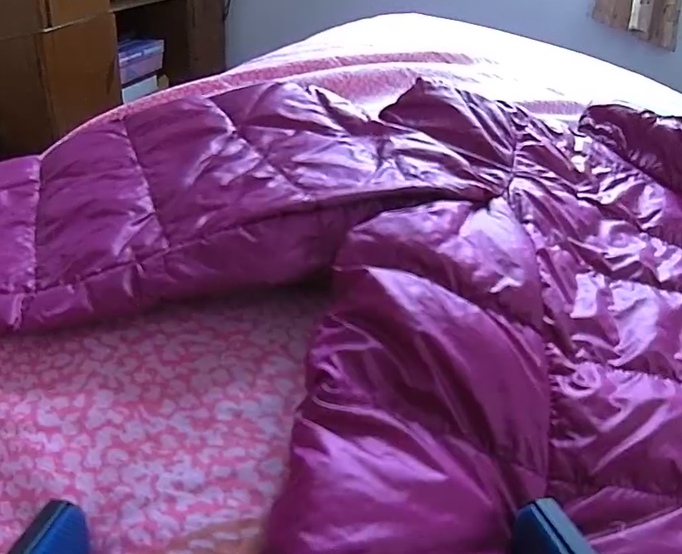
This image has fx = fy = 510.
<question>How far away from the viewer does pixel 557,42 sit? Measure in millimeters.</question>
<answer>1764 mm</answer>
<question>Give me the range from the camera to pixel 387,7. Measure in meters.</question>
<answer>1.863 m</answer>
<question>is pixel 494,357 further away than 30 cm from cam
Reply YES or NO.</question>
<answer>NO</answer>
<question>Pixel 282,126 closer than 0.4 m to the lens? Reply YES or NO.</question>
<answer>YES</answer>
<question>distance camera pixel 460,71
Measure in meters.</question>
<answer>0.491 m</answer>
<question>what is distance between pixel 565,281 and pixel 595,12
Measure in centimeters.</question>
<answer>203.3 cm</answer>
